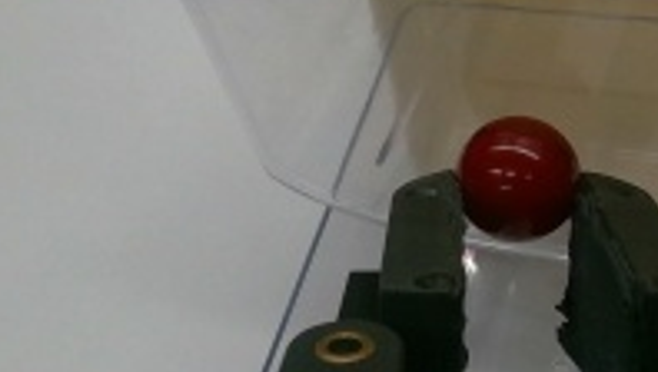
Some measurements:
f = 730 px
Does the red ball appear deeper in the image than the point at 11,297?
No.
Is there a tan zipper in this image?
No.
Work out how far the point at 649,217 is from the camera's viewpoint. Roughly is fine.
0.09 metres.
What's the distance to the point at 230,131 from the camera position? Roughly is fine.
0.34 metres.
